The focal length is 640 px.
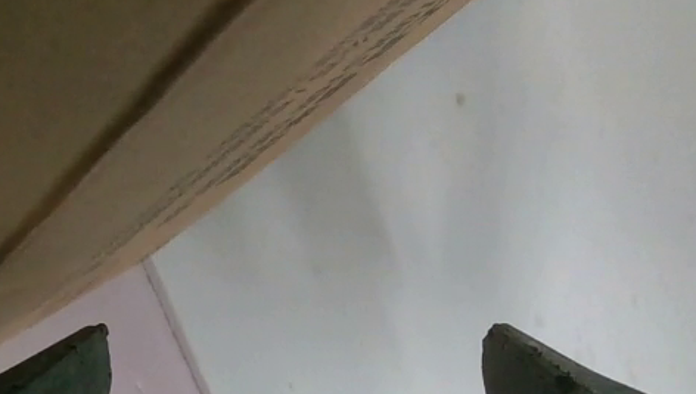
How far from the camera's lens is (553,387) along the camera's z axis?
0.107 m

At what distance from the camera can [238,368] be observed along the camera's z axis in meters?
0.253

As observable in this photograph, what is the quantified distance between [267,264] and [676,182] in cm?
13.1

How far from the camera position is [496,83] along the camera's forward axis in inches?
6.89

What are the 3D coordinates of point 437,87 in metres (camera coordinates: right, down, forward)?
(0.024, -0.030, 0.182)

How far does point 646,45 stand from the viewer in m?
0.157

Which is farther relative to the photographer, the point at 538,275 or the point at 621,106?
the point at 538,275

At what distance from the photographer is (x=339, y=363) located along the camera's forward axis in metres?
0.228

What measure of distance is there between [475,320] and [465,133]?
0.059 metres

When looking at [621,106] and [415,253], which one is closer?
[621,106]

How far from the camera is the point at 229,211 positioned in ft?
0.755

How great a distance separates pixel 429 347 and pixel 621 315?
0.060 meters

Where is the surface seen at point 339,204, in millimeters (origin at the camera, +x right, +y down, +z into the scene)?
(-3, 3, 207)

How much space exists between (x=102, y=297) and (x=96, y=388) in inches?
6.62

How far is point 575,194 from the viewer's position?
0.175 metres

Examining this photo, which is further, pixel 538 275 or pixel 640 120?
pixel 538 275

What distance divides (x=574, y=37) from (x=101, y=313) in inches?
9.21

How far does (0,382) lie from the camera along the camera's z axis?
100mm

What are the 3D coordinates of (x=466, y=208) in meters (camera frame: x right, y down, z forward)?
(0.034, 0.004, 0.189)

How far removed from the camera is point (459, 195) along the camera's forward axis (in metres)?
0.189

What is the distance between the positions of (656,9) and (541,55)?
0.087 ft
